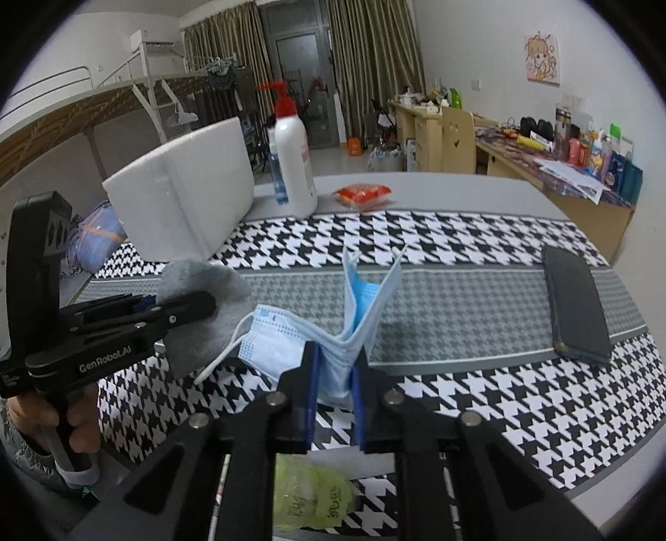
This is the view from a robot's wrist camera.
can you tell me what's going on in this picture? a gripper is reaching over a table with a black and white patterned cloth in a room with a loft bed, curtains and cluttered desks, and a hand is holding another black device on the left.
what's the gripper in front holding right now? it's holding a light blue face mask between its jaws.
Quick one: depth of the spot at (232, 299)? About 188 mm from the camera.
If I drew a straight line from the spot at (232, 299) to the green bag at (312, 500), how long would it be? Close to 151 mm.
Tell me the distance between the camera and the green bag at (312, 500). I'd say 90 mm.
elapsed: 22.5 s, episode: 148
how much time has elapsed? 22.5 s have elapsed.
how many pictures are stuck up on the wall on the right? there is one picture on that wall.
